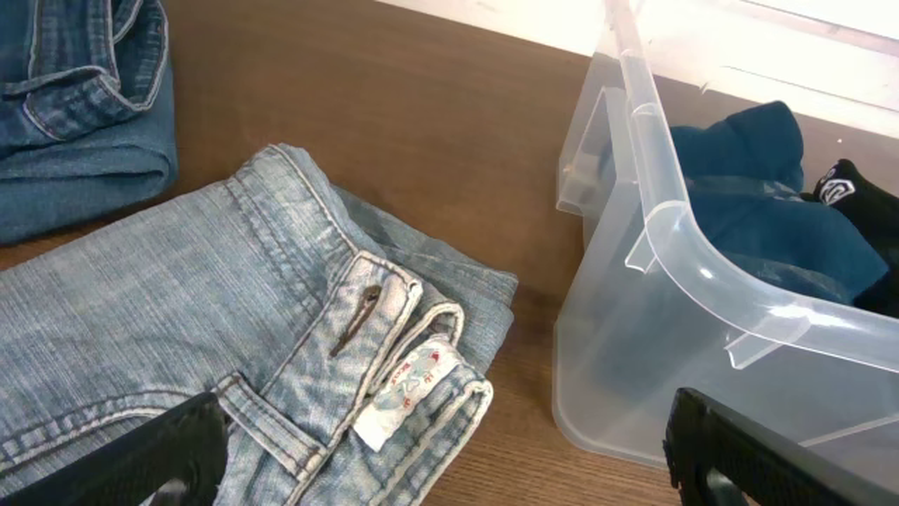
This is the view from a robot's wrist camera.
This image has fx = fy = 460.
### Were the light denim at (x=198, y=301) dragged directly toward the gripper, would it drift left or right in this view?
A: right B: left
A

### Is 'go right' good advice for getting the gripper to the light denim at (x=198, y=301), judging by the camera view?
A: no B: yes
A

